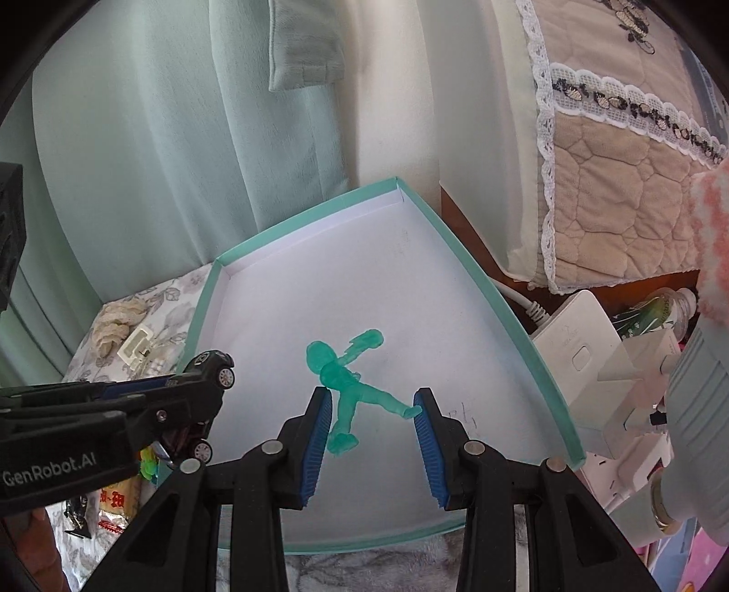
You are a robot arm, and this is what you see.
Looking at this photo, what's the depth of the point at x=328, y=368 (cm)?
12.1 centimeters

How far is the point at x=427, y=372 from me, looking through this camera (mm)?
154 millimeters

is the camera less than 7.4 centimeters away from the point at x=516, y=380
No

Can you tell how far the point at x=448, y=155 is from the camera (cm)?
24.9 centimeters

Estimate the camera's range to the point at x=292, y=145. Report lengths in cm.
25.8 centimeters

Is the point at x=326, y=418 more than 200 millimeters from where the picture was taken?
No

